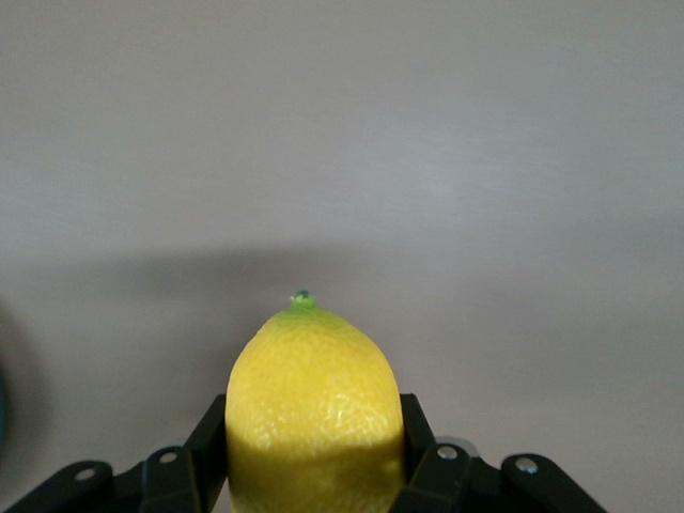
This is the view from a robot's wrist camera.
Query: Which sits further from the lens, the point at 545,67 or the point at 252,487?
Result: the point at 545,67
Query: please estimate depth for the point at 626,45
Result: about 27.0 centimeters
Query: Give me the depth of the point at 312,27.
Result: about 27.0 centimeters
Query: At what distance from the camera does the point at 131,86 appear?
Result: about 27.4 centimeters
Query: I'd like the distance from the camera to the point at 169,397.
Result: about 29.3 centimeters
Query: Camera distance of the point at 476,83?
Result: about 27.3 centimeters
Query: Calculate the distance from the point at 545,67 to the point at 476,83.
Result: about 4.7 centimeters
